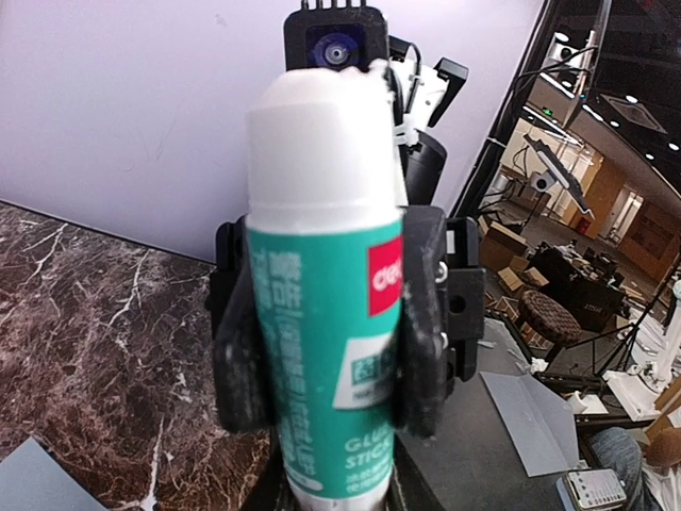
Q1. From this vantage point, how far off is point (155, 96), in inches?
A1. 20.7 in

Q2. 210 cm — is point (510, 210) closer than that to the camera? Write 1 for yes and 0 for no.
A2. 0

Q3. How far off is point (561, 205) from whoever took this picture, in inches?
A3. 149.4 in

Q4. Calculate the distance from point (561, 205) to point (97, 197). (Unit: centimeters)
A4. 457.1 cm

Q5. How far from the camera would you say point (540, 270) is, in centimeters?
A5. 312.8 cm

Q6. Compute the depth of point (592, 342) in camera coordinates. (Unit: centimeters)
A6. 278.6 cm

